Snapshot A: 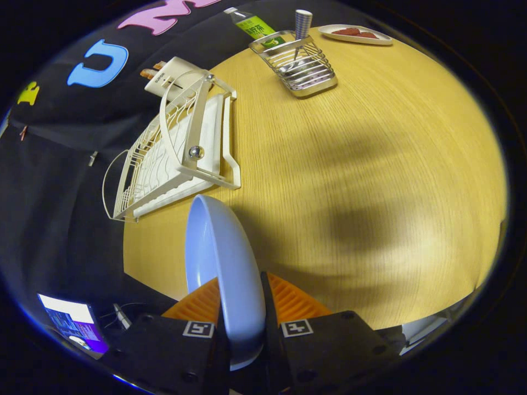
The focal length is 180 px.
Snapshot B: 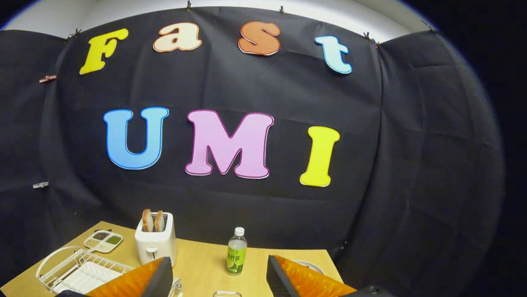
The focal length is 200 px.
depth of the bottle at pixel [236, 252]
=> Estimated at 20.2 inches.
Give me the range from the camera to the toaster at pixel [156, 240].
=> It's about 18.2 inches away.
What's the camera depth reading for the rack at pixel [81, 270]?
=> 12.0 inches, roughly.
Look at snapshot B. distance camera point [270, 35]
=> It's 31.2 inches away.
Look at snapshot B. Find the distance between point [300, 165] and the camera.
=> Close to 32.6 inches.
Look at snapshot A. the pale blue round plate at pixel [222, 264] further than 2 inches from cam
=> Yes
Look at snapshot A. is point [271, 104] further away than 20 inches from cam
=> No
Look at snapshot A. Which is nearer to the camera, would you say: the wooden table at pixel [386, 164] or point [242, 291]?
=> Closer: point [242, 291]
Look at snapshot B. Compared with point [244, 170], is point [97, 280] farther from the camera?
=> No
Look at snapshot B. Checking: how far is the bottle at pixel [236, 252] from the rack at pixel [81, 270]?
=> Approximately 21.8 inches.
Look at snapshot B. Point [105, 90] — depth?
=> About 27.8 inches.
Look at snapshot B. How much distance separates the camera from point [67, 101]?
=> That's 26.4 inches.
